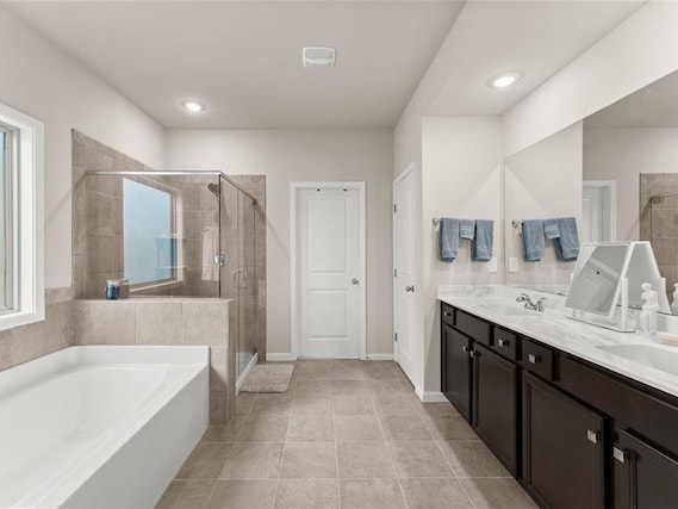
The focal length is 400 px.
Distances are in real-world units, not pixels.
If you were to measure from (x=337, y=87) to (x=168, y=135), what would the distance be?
2064 millimetres

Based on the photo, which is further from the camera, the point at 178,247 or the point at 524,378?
the point at 178,247

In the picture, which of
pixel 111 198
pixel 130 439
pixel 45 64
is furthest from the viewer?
pixel 111 198

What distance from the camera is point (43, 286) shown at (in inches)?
97.1

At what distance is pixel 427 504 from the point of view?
80.1 inches

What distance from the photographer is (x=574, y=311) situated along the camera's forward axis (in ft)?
7.68

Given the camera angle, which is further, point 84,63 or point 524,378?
point 84,63

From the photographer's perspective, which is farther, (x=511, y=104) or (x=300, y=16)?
(x=511, y=104)

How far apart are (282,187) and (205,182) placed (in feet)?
4.17

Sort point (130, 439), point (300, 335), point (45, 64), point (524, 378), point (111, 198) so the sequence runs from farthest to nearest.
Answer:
point (300, 335)
point (111, 198)
point (45, 64)
point (524, 378)
point (130, 439)

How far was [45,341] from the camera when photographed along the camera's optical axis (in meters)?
2.49

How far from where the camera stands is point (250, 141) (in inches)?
170

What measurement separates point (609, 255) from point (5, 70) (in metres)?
3.46

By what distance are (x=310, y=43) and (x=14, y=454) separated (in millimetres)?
2918

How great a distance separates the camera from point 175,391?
2.24m

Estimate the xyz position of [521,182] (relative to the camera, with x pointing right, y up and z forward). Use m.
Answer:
(1.35, 0.53, 3.04)

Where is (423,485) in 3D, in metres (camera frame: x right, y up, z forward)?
(0.45, -1.25, 2.18)

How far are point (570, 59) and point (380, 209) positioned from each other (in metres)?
2.25

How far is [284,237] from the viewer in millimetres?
4325

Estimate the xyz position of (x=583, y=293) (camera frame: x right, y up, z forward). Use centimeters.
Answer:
(135, -22, 226)

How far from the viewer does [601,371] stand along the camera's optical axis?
5.08 ft

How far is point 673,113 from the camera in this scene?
1.86 metres

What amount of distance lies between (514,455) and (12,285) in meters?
3.01
